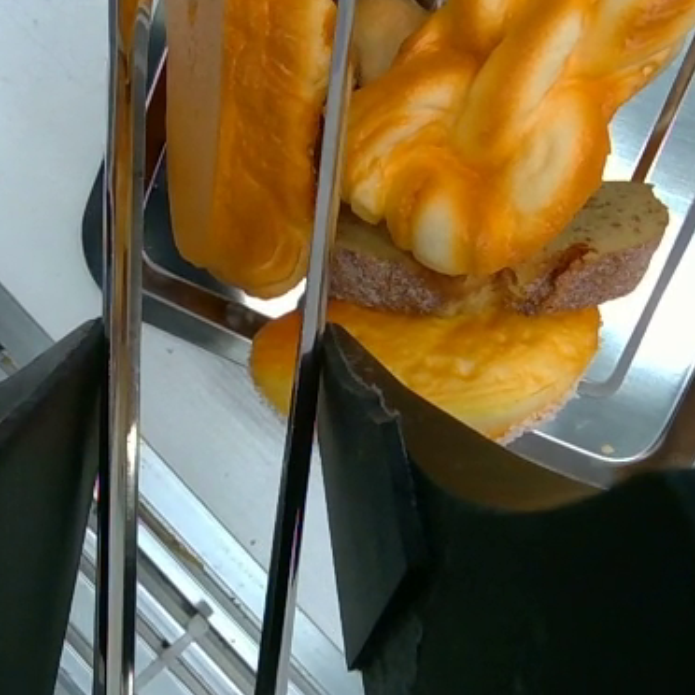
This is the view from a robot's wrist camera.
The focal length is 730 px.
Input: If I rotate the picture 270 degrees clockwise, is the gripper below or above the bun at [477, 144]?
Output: below
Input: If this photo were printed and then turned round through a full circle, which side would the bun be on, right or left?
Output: right
